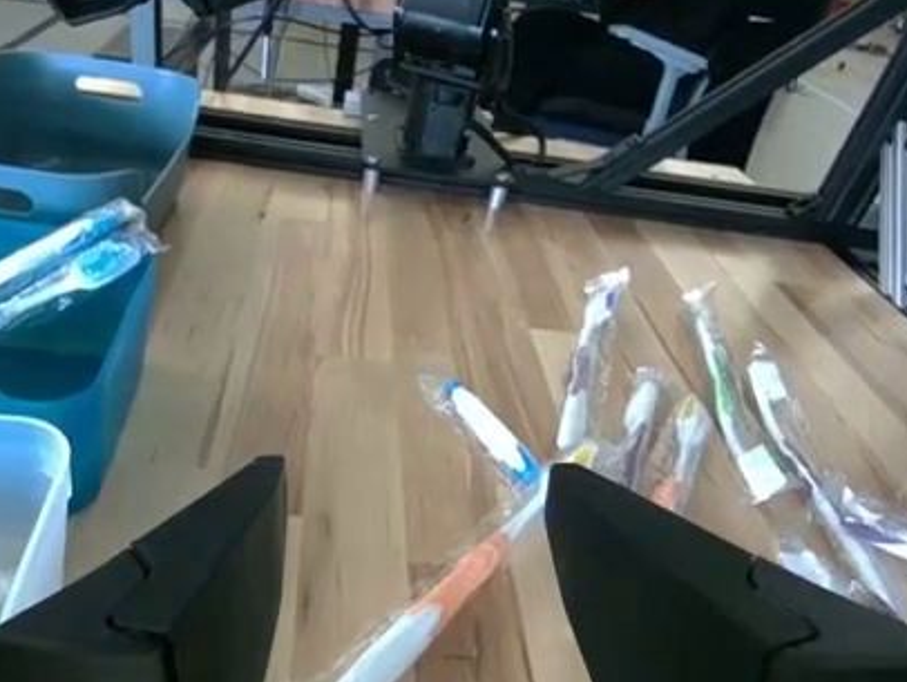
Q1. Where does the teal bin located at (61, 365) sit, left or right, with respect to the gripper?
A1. left

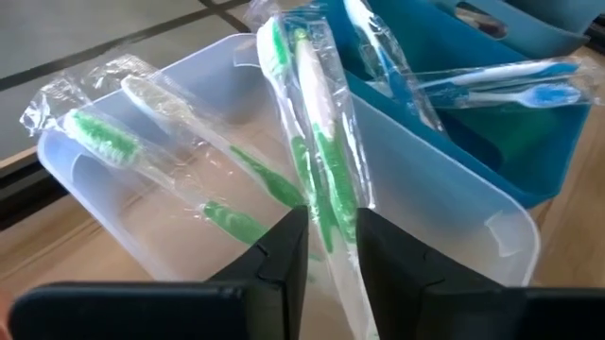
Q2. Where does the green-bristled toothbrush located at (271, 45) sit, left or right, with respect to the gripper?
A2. left

